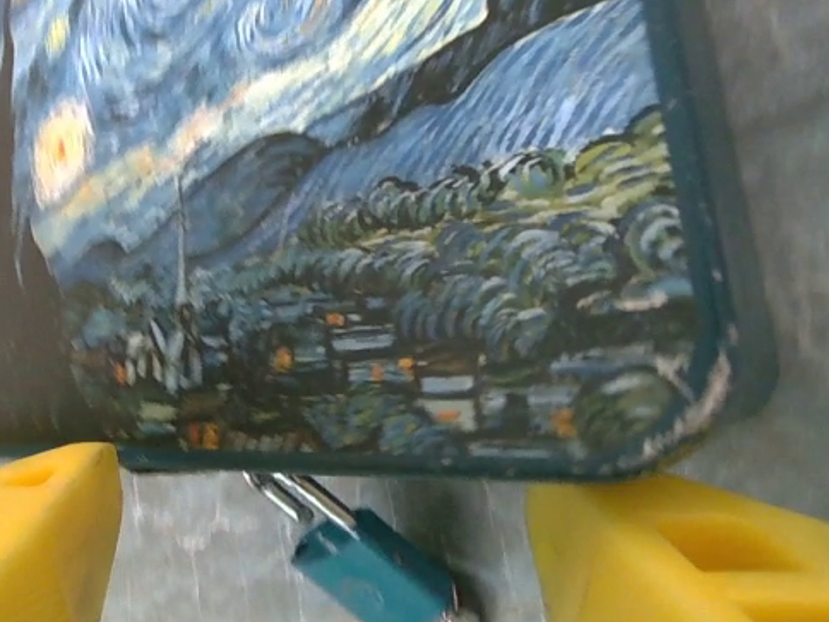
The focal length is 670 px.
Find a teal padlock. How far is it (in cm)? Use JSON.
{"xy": [358, 573], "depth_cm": 13.1}
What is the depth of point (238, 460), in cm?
9.3
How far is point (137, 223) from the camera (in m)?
0.116
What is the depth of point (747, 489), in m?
0.117
